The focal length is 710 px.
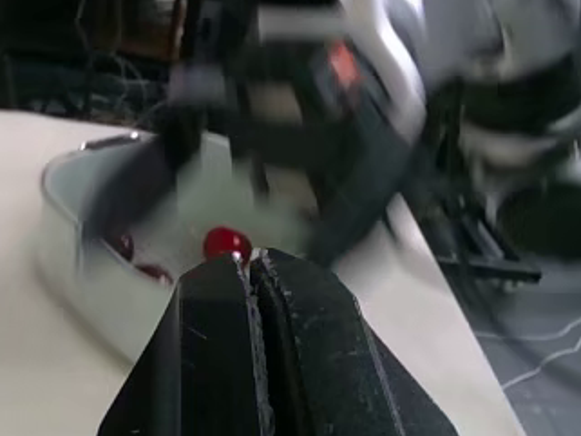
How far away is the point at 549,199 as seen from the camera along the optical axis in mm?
361

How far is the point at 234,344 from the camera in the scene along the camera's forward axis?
0.069 m

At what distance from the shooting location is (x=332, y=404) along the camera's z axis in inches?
2.53

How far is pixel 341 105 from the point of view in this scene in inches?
8.43

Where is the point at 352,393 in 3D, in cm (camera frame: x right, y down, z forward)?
(0.5, 1.6, 6.6)

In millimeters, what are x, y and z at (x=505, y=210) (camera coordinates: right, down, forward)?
(105, -3, 374)

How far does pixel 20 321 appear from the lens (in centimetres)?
39.9

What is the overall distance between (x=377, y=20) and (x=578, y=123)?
0.157 meters

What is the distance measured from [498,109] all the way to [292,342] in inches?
11.07

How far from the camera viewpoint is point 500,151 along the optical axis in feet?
1.134

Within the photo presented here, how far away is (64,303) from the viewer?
420mm

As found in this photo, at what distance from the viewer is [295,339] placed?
7.1 centimetres

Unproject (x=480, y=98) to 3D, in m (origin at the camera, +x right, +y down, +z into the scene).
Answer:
(0.082, -0.052, 0.329)

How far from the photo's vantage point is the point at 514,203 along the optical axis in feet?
1.206

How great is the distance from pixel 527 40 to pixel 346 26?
116 millimetres

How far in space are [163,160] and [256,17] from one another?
2.91 inches

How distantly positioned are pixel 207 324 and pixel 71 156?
0.369 metres

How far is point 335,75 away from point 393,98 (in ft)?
0.072
